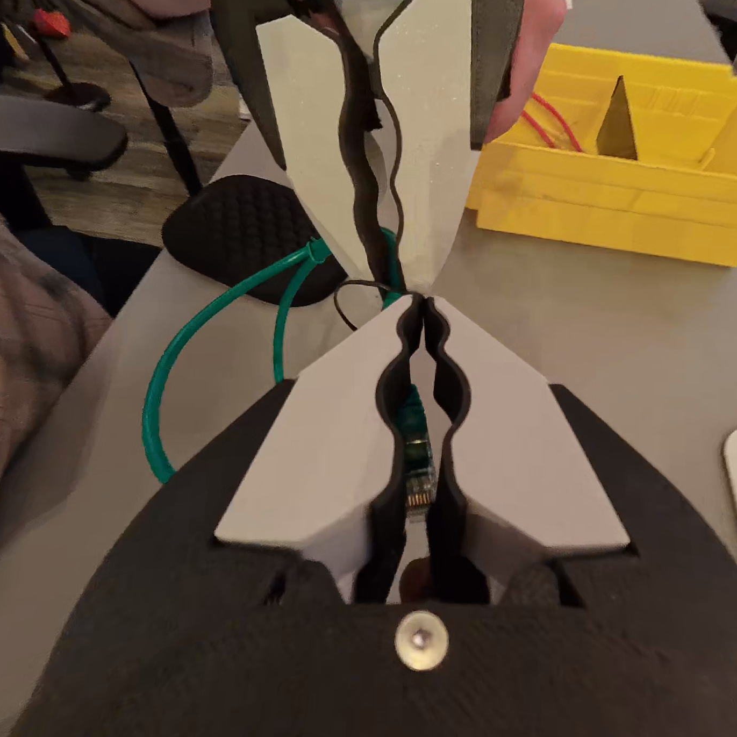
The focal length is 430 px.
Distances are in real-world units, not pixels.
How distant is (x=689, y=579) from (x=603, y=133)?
1.828ft

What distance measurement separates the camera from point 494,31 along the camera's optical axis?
107 millimetres

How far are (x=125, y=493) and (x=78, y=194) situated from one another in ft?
5.603

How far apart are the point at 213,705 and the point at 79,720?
1.6 centimetres

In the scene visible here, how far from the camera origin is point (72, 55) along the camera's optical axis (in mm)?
2179

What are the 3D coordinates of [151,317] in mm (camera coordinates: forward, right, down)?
(392, -178, -45)

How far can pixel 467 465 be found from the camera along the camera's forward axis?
75 mm

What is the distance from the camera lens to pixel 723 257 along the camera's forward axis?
374mm

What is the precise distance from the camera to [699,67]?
1.313ft

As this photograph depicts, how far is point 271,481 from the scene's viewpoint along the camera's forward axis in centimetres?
7.6

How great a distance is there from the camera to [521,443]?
78 mm

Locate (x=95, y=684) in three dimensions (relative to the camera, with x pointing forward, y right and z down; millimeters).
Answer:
(56, -30, 35)

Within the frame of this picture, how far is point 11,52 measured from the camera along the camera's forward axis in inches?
57.27

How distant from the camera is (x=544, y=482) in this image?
0.071 m

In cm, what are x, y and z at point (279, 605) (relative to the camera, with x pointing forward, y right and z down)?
(5.7, -1.0, 2.9)
